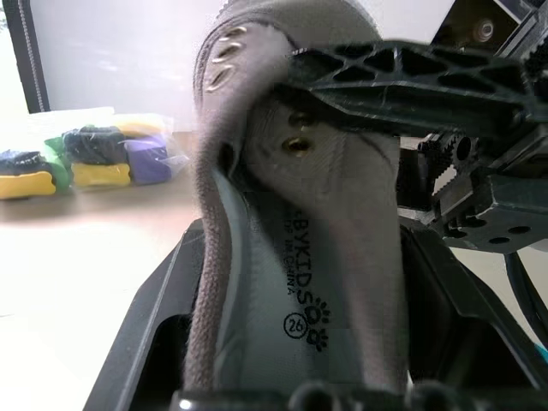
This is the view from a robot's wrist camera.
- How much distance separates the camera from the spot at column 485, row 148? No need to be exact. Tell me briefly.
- Approximately 3 inches.
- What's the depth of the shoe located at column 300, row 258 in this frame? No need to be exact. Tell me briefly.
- It's 3 inches away.
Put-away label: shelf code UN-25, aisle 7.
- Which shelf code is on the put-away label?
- The shelf code on the label is UN-25.
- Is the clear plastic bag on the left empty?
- No, it isn't.
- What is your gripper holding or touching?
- My gripper is holding a greyish-brown shoe.
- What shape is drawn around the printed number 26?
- A circle.
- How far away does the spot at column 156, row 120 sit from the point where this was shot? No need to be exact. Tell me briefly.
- About 16 inches.
